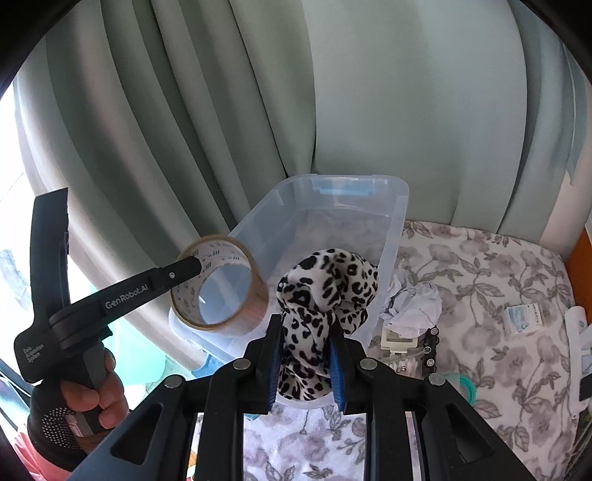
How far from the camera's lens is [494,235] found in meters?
0.334

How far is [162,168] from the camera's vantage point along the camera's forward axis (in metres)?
0.263

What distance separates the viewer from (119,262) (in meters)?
0.220

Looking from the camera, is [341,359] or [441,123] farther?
[441,123]

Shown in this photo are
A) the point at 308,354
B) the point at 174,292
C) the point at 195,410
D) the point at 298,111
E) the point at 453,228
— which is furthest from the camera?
the point at 453,228

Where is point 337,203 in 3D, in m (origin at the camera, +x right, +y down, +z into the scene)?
(0.061, -0.093, 0.362)

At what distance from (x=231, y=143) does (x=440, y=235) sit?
436mm

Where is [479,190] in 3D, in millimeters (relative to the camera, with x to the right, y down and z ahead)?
(308, -120, 288)

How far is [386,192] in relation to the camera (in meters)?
0.302

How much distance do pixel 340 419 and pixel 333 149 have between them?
41.5cm

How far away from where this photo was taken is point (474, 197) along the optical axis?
0.304 meters

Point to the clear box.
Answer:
(392, 207)

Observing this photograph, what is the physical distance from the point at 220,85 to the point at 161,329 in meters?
0.428

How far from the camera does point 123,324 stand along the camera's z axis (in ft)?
2.273

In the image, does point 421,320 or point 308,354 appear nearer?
point 308,354

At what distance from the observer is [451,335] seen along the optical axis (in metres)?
0.264

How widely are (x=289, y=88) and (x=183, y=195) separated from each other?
0.247 meters

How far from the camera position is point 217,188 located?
372mm
